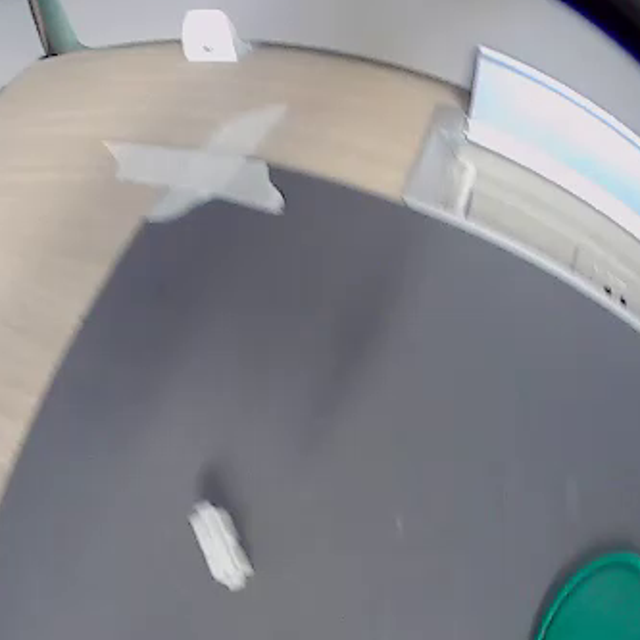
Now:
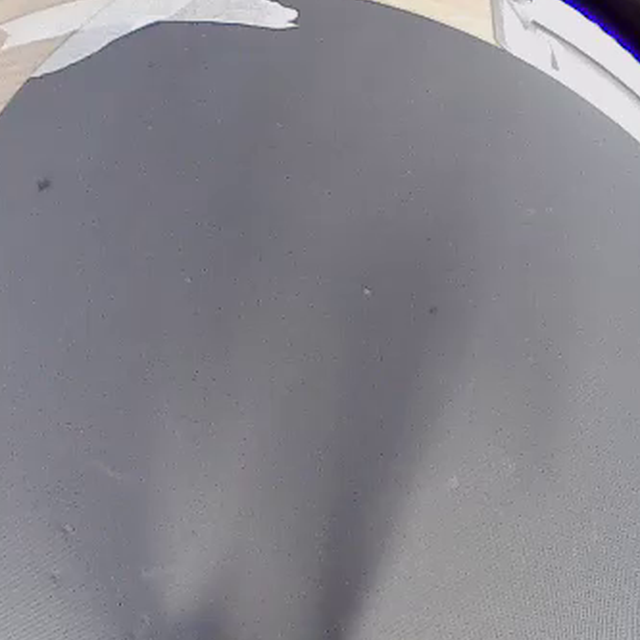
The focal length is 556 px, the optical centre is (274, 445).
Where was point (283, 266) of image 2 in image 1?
[261, 341]
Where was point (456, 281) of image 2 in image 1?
[331, 347]
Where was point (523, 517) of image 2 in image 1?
[356, 444]
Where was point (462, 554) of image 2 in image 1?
[325, 456]
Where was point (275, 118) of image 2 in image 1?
[265, 274]
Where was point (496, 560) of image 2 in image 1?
[342, 461]
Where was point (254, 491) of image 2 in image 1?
[241, 423]
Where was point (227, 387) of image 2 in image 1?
[235, 385]
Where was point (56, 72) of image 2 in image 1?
[159, 222]
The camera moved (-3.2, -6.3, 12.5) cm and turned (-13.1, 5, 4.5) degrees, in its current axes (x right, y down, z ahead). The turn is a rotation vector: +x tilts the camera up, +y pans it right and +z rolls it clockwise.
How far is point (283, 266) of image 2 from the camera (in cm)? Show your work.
Match in image 1: (261, 341)
Lens distortion: too large to triangulate
Depth by eye ≈ 8.5 cm
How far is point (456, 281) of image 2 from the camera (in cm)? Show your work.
Match in image 1: (331, 347)
Lens distortion: too large to triangulate
Depth by eye ≈ 8.4 cm
